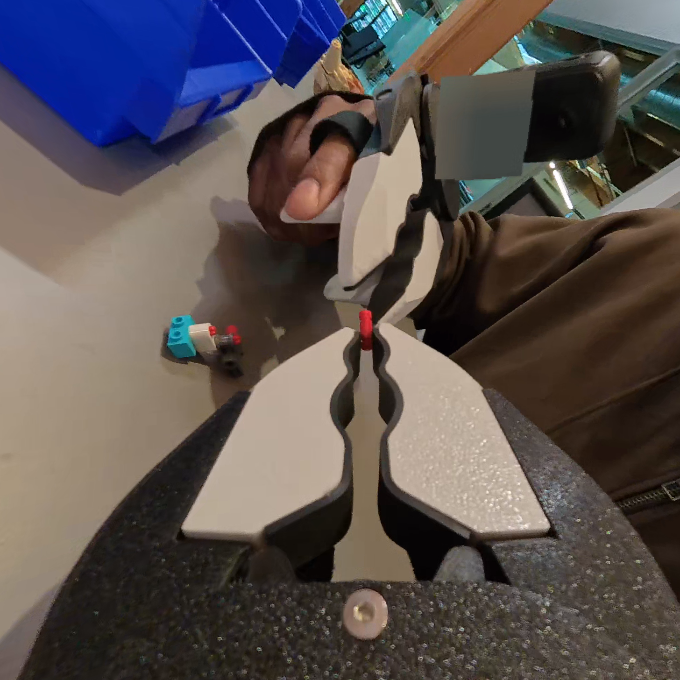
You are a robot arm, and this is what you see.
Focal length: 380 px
How far is the spot at pixel (x=657, y=311) located from the spot at pixel (x=76, y=361)?
A. 14.5 inches
B. 30.3 inches
C. 7.0 inches
Answer:
A
How far away from the viewer does the spot at pixel (x=618, y=234) sit?
A. 8.5 inches
B. 12.6 inches
Answer:
B
From where this photo was taken, how far away is the spot at pixel (x=303, y=543)?
A. 2.7 inches
B. 8.5 inches
C. 4.8 inches
Answer:
A
